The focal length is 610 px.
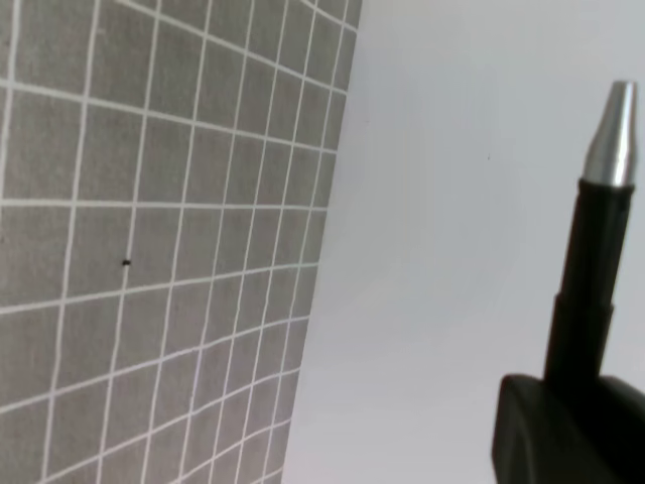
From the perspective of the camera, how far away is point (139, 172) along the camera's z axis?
13.11 inches

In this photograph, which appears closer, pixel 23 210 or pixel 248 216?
pixel 23 210

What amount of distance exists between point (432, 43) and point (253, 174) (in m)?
0.148

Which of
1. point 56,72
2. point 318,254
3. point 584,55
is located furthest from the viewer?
point 318,254

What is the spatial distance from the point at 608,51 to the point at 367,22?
6.48 inches

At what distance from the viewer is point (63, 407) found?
0.328 meters

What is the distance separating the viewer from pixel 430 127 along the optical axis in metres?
0.414

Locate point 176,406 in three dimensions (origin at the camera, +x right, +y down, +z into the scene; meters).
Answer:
(-0.092, 0.101, 0.421)

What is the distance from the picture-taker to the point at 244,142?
1.352ft

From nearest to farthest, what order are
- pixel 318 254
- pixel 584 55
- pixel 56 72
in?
pixel 56 72 → pixel 584 55 → pixel 318 254

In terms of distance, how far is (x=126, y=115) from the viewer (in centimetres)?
31.4

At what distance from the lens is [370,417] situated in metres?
0.461

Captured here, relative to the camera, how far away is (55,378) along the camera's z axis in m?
0.318

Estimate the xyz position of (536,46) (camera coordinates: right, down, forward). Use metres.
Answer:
(0.136, -0.129, 0.374)

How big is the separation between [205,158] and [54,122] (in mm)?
115

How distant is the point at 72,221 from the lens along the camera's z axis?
11.81 inches

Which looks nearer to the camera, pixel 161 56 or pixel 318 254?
pixel 161 56

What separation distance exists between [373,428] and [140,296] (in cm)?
20.6

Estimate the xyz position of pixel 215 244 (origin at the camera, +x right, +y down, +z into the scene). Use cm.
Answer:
(-6.4, -1.0, 40.6)

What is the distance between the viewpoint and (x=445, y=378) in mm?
427

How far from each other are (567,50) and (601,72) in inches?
0.91

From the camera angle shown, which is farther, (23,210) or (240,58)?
(240,58)

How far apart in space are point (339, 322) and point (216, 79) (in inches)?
7.92
